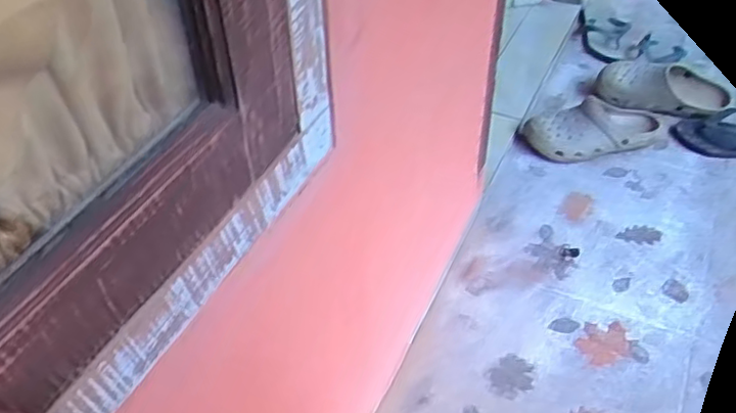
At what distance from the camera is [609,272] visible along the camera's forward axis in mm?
1120

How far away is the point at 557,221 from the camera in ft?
3.933

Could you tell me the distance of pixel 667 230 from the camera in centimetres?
116.5

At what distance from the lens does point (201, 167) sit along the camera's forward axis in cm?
41.7

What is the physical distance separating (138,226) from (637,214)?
1.007m

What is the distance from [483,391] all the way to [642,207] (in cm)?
46.0

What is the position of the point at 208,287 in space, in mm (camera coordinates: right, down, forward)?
(-108, 55, 465)

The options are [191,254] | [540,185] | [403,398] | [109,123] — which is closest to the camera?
[109,123]

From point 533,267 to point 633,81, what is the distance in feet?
1.574

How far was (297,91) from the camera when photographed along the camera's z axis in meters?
0.497

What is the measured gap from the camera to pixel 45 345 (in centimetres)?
34.4

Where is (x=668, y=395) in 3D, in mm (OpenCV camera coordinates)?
(427, 269, 979)

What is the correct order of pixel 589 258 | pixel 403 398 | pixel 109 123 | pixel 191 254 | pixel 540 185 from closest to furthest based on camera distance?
pixel 109 123 → pixel 191 254 → pixel 403 398 → pixel 589 258 → pixel 540 185

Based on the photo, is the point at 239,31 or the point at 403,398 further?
the point at 403,398

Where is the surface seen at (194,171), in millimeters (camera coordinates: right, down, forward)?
(-104, -21, 411)

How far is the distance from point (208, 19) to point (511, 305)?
826 mm

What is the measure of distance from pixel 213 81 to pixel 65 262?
138 mm

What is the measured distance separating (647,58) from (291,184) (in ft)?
3.603

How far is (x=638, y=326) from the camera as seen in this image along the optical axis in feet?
3.457

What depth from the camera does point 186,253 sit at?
1.418 feet

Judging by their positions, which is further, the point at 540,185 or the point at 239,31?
the point at 540,185

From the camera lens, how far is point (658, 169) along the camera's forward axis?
124.7 cm

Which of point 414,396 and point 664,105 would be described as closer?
point 414,396
